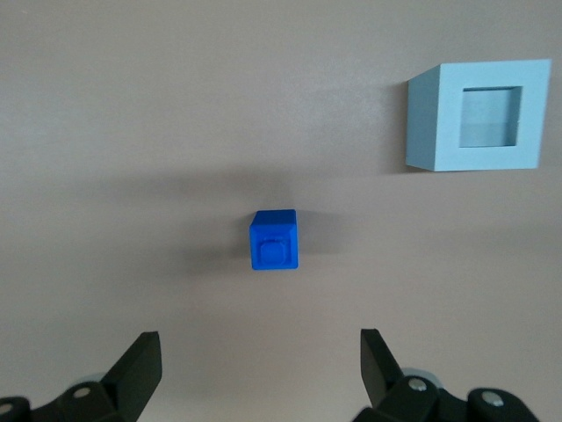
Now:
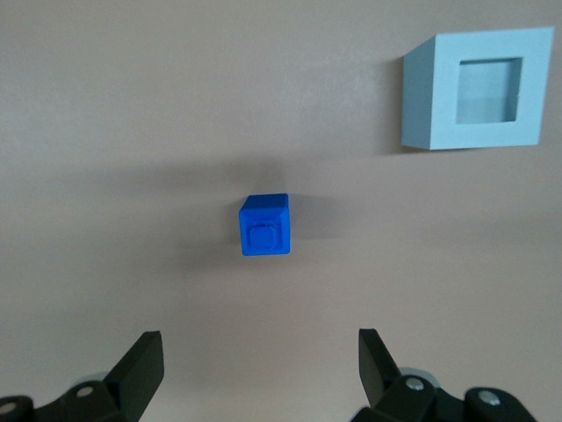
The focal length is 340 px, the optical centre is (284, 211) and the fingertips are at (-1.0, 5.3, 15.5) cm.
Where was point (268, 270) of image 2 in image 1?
[275, 283]
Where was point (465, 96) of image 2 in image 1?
[468, 121]
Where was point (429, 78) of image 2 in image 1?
[434, 104]
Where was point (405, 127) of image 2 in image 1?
[409, 148]
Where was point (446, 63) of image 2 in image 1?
[450, 90]
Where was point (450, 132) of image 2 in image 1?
[453, 155]
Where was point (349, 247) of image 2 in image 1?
[355, 262]
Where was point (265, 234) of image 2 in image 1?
[275, 250]
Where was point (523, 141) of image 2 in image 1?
[523, 165]
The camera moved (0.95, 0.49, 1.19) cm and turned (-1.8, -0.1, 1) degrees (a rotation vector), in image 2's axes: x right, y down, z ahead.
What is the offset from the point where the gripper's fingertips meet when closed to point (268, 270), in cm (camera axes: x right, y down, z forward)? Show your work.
In image 1: (275, 283)
Lens distortion: small
Corrected for the turn = (275, 283) rotated by (1.8, 0.1, -1) degrees = (277, 272)
Shift in x = 277 - 268 = 9 px, too small to triangulate
Depth ≈ 39.8 cm
Right of the camera = (x - centre x) × depth / focal length = (268 - 284) × 39.8 / 340 = -1.9 cm
Down from the camera = (y - centre y) × depth / focal length = (270 - 211) × 39.8 / 340 = 6.9 cm
Offset = (right, down, depth) - fingertips = (-1.9, 6.9, 39.8) - (-1.0, 5.3, 15.5) = (-0.9, 1.6, 24.3) cm
If I closed now, would that point be between the fingertips? no
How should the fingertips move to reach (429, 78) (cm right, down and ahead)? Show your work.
In image 1: (434, 104)
Lens distortion: small
Corrected for the turn = (434, 104) rotated by (1.8, 0.1, -1) degrees = (434, 89)
Shift in y = 89 - 78 = 11 px
Pixels from centre = 89 - 211 = -122 px
Depth = (focal length × move down - pixels from centre × move ahead) / shift = (340 × 0.49 - (-122) × 1.19) / 11 = (166.6 - (-145.18)) / 11 = 311.78 / 11 = 28.3 cm
Right of the camera ≈ 12.3 cm
Down from the camera ≈ -11.2 cm
Offset = (right, down, depth) - fingertips = (12.3, -11.2, 28.3) - (-1.0, 5.3, 15.5) = (13.3, -16.5, 12.8) cm
If I closed now, would that point be between the fingertips? no
